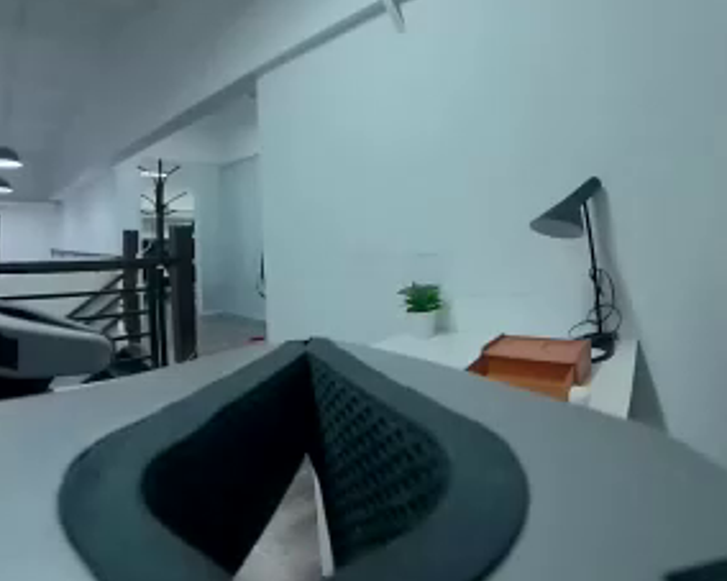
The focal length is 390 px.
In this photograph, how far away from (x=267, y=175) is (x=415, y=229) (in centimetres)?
100.0

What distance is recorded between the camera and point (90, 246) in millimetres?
4272

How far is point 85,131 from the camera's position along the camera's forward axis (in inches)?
166.15

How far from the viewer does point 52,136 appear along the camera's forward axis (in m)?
4.22

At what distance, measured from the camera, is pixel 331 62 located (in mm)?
1628

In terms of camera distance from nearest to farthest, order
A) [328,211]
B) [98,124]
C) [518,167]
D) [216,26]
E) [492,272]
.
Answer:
[518,167], [492,272], [328,211], [216,26], [98,124]

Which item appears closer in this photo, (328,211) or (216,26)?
(328,211)

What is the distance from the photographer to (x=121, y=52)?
3.28 meters

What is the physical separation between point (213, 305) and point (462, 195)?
4.33 meters

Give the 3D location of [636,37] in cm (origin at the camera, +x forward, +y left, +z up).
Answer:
(89.5, -87.3, 68.5)

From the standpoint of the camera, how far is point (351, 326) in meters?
1.82

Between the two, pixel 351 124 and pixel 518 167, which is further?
pixel 351 124

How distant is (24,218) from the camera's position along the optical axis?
4133mm

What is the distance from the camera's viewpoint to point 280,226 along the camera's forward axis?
2045mm

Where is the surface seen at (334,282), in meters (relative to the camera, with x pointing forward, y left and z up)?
(1.853, 0.136, 0.033)

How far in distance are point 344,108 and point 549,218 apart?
3.620ft

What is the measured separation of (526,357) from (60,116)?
621.4 cm

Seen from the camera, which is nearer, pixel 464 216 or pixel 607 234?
pixel 607 234

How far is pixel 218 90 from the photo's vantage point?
2171 millimetres

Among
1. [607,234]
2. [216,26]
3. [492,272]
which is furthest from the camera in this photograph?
[216,26]

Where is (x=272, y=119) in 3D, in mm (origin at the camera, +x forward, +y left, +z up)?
(1965, 506, 942)

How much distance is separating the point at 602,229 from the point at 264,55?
73.64 inches

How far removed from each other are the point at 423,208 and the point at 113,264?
2.38 meters
